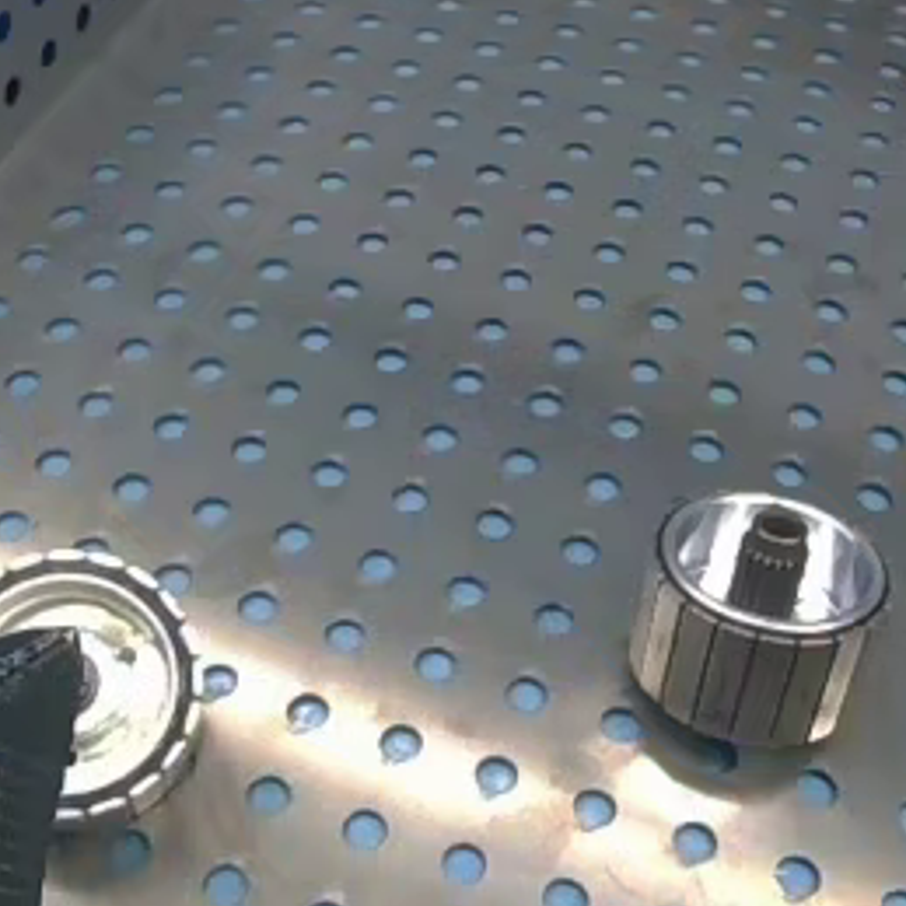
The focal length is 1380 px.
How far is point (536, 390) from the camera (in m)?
0.279
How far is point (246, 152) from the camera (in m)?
0.323
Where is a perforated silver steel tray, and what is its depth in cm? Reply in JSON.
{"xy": [487, 215], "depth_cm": 31.2}
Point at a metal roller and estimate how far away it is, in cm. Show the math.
Position in the image: (760, 599)
Edges: (720, 735), (792, 501)
Span in the image = sqrt((792 - 720)^2 + (735 - 501)^2) = 245 px
True span: about 4.0 cm
Depth = focal length * true span / span in the image = 1380 * 4.0 / 245 = 22.5 cm
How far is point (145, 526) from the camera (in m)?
0.252
